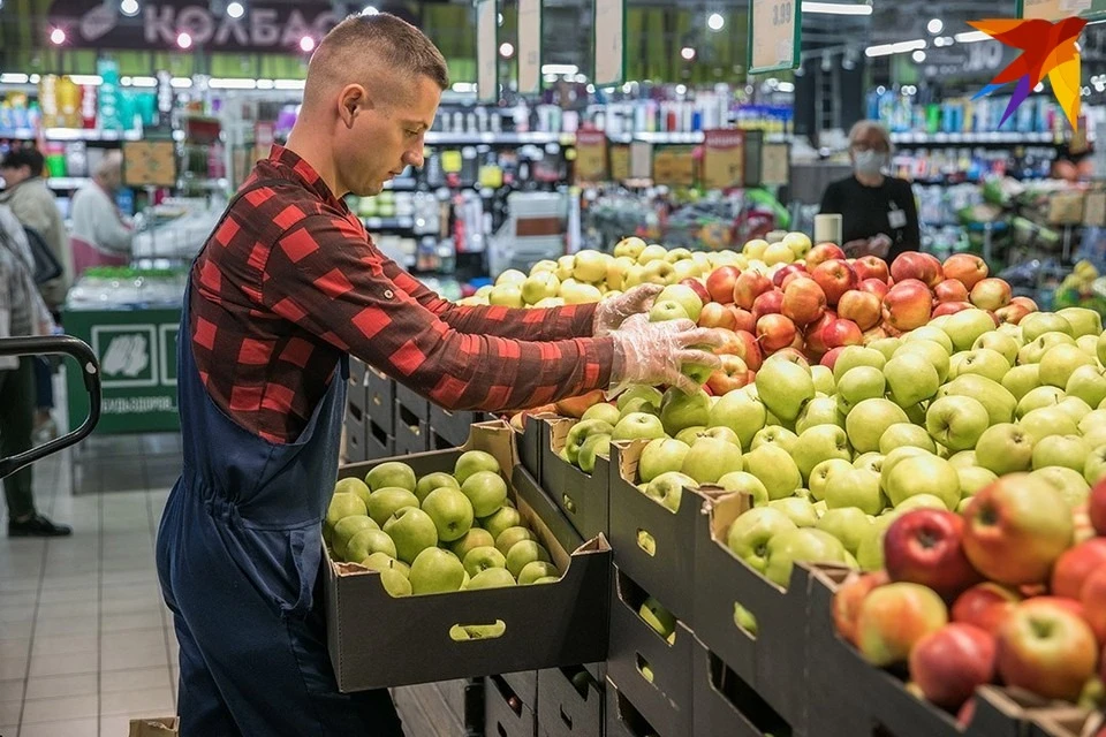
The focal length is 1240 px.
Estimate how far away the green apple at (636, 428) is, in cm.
243.2
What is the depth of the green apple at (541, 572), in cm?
247.3
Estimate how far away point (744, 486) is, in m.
2.07
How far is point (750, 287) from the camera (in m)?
3.04
